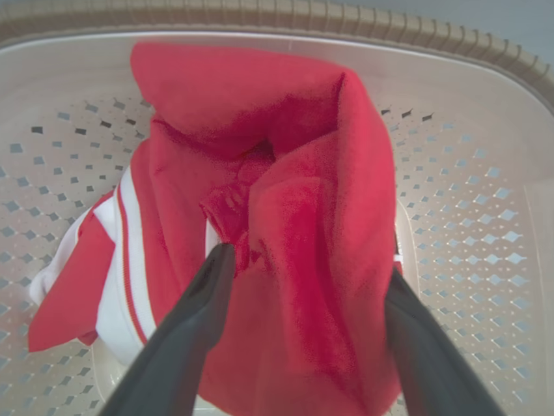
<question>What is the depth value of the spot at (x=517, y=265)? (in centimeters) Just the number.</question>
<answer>13.2</answer>
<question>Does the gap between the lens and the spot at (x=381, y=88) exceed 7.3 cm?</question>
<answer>Yes.</answer>
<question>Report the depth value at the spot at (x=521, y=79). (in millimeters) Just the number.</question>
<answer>100</answer>
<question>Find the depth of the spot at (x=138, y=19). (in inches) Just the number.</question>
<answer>3.5</answer>
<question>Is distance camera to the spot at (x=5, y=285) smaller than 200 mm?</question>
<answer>Yes.</answer>
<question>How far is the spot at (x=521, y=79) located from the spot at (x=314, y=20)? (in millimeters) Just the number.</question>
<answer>74</answer>
